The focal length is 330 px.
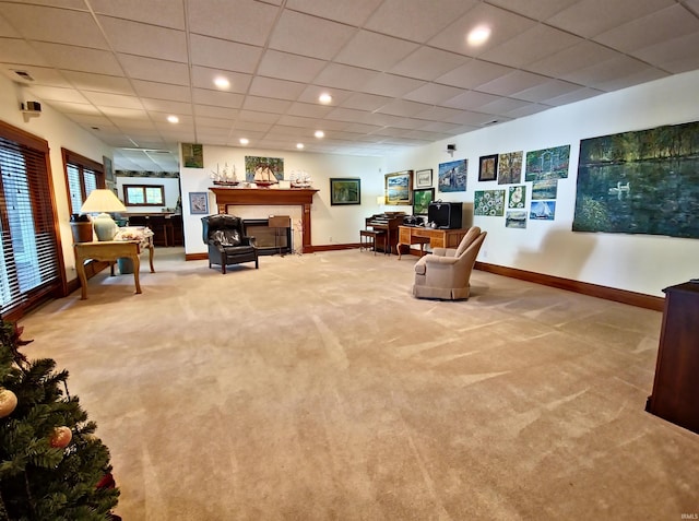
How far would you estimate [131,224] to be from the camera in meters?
10.1

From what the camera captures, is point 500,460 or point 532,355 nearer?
point 500,460

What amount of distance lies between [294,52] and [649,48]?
10.7 ft

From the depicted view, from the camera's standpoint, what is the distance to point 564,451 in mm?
1738

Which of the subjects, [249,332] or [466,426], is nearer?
[466,426]

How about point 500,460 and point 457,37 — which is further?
point 457,37

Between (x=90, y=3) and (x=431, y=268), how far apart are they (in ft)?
13.2

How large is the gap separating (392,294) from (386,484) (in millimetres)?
3200

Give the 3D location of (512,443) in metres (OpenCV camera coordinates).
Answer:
(0.89, 0.99, 1.79)

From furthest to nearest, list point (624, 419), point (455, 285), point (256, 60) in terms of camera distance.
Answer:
point (455, 285) > point (256, 60) > point (624, 419)

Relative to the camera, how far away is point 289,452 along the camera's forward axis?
5.69 ft

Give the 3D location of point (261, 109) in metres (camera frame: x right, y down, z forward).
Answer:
(-1.29, -2.20, 4.84)

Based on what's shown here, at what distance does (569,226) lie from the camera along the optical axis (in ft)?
15.8

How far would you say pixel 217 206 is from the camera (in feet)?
25.0

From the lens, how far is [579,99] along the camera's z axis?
14.8 feet

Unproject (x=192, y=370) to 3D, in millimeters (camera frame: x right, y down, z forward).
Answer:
(-1222, 860, 2580)

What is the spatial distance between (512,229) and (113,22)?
18.9 ft

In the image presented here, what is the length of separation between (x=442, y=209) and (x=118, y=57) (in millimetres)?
5340

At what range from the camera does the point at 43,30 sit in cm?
267

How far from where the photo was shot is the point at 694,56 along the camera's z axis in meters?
3.18

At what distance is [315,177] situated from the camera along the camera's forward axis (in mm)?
8680

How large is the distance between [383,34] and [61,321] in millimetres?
4407

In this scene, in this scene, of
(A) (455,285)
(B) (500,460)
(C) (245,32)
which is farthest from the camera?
(A) (455,285)
